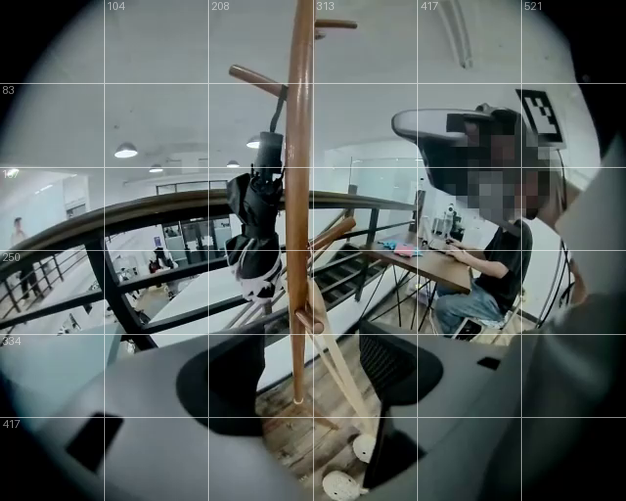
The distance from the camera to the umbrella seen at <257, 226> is 0.7 feet.
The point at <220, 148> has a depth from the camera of 14.4 feet.
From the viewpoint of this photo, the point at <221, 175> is 18.5 feet away.
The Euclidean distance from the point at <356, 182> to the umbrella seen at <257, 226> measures 15.6 feet.
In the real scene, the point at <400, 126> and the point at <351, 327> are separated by 3.8 feet, point to point.
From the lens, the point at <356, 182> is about 13.9 feet away.
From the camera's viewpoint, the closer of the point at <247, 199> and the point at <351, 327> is the point at <247, 199>.
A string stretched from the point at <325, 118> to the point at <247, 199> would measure 12.4 feet.
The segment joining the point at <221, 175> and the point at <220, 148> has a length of 4.9 feet.
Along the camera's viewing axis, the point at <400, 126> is 0.4 feet out.
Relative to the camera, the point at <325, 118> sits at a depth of 8.6 feet.
